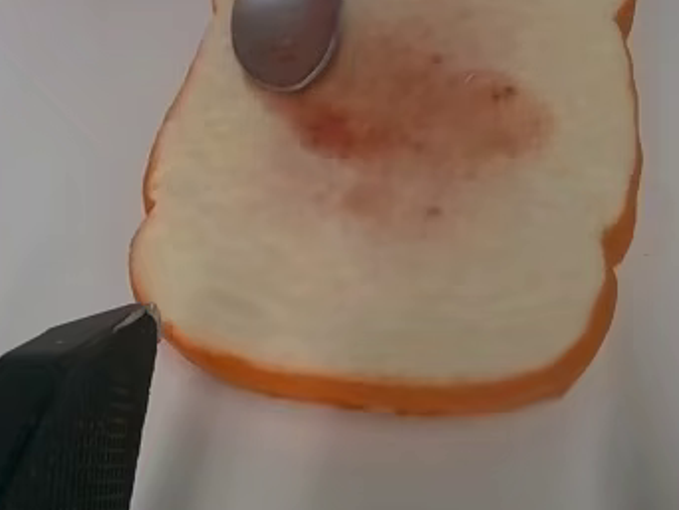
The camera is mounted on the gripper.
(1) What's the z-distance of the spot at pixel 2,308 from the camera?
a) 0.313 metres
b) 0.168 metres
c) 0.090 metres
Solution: b)
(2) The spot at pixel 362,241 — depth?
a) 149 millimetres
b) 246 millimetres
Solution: a)
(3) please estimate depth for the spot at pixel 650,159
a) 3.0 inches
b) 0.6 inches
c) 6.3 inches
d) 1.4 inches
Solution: c)
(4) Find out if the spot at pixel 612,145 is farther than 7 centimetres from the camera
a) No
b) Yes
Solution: b)
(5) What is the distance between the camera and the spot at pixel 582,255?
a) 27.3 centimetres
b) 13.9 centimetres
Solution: b)
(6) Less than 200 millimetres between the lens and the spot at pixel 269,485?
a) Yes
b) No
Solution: a)
